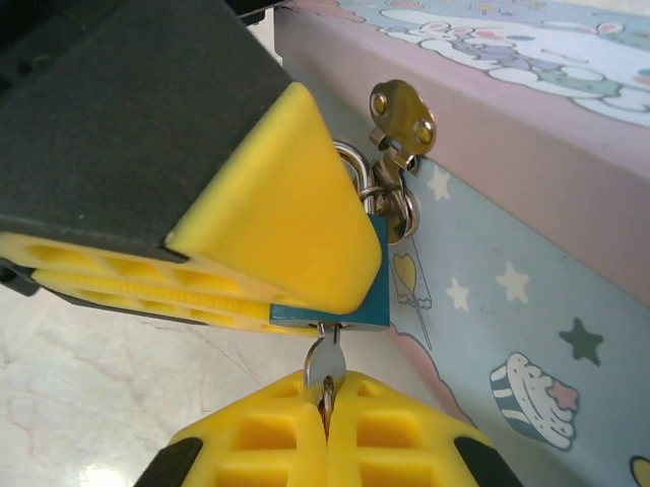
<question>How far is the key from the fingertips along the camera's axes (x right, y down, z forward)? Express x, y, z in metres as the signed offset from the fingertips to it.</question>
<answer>(0.000, -0.011, -0.010)</answer>
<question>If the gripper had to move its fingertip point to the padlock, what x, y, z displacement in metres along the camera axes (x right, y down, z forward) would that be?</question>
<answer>(0.010, -0.025, -0.011)</answer>
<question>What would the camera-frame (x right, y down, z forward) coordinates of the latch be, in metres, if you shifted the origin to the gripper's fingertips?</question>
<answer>(0.017, -0.063, -0.006)</answer>
